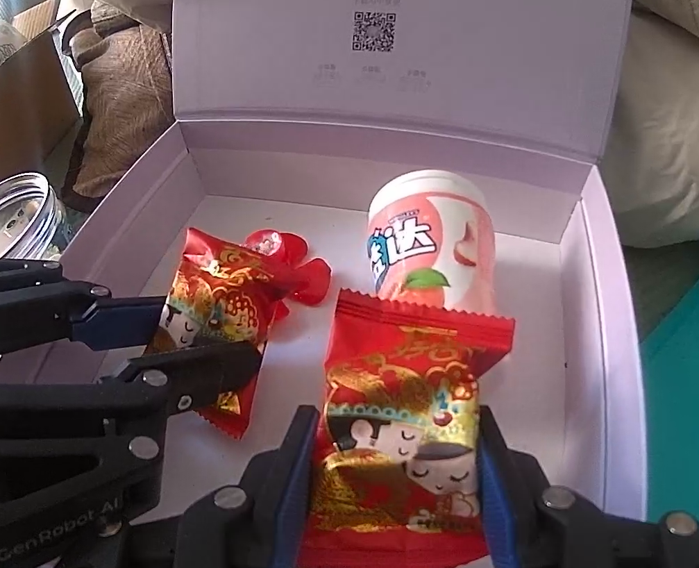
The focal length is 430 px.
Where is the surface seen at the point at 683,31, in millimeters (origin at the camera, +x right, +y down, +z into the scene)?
(168, -136, 141)

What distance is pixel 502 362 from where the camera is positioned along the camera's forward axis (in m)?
0.170

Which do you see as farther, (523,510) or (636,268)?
(636,268)

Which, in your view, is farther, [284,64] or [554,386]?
[284,64]

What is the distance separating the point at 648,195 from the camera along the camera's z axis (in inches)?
6.73

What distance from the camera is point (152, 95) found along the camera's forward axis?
240 mm

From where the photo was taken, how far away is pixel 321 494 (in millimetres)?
95

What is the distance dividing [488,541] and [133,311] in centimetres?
13.1

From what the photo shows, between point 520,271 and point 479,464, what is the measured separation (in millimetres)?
130

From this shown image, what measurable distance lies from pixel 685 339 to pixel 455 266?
0.142 m

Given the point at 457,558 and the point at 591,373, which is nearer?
the point at 457,558

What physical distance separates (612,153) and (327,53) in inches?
5.58

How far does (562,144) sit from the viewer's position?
0.167 meters

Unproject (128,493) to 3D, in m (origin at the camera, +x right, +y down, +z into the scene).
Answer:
(-0.050, 0.044, 0.076)

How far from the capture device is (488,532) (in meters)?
0.079

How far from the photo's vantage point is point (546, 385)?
0.162m

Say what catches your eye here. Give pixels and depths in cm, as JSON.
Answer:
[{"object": "open pale lilac cardboard box", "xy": [603, 323], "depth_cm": 13.5}]

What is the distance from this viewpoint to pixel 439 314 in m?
0.118
